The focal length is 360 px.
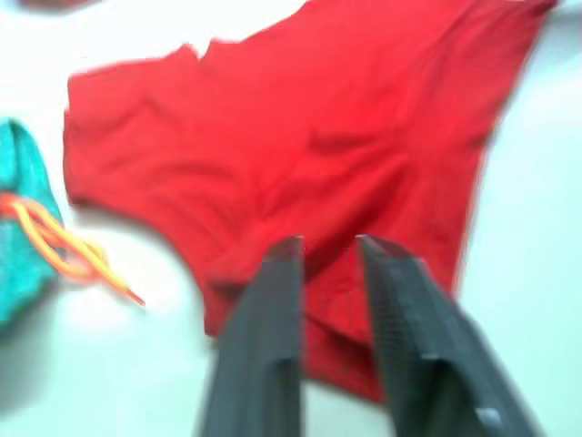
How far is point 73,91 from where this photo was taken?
266 millimetres

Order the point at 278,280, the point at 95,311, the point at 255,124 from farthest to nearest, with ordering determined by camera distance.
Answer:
the point at 255,124 → the point at 95,311 → the point at 278,280

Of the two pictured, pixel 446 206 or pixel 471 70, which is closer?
pixel 446 206

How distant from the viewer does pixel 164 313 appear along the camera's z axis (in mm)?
164

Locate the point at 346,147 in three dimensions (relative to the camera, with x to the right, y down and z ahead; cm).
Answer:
(3.2, -4.1, 20.6)

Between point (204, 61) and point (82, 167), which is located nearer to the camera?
point (82, 167)

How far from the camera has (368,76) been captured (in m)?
0.248

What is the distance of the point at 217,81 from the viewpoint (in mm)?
268

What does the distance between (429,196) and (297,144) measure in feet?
0.269

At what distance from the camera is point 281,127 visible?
0.228 m

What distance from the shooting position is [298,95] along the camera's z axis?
0.811 ft

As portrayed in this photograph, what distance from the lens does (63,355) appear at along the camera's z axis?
0.155 metres

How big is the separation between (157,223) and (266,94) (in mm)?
125

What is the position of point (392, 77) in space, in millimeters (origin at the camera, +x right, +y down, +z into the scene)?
(69, -95, 242)

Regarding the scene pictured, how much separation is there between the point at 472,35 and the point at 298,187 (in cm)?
19.3

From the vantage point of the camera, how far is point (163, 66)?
0.301 meters

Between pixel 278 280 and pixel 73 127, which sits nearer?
pixel 278 280

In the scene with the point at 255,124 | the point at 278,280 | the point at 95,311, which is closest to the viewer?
the point at 278,280

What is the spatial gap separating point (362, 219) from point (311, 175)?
3.9cm

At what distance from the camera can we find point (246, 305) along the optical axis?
69 millimetres

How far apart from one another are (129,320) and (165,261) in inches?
1.31

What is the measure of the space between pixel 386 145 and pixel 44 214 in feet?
0.608

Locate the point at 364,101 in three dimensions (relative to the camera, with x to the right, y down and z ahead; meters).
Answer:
(0.048, -0.075, 0.231)
